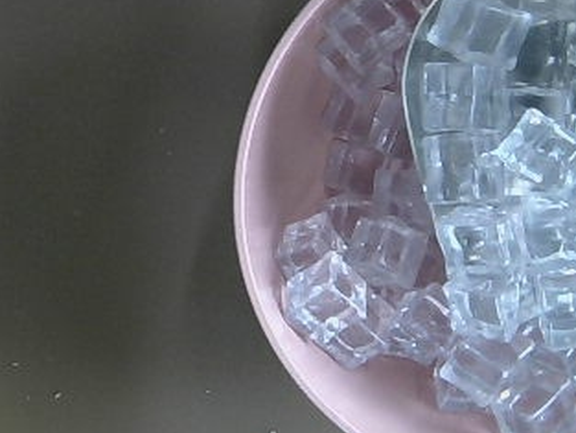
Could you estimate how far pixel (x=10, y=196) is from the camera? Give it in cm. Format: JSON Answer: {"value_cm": 37.3}
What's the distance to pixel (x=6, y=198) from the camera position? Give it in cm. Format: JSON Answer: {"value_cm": 37.3}
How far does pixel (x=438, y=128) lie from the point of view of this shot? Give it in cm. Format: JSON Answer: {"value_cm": 29.8}
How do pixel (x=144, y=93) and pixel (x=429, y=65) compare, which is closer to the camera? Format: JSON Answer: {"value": "pixel (x=429, y=65)"}
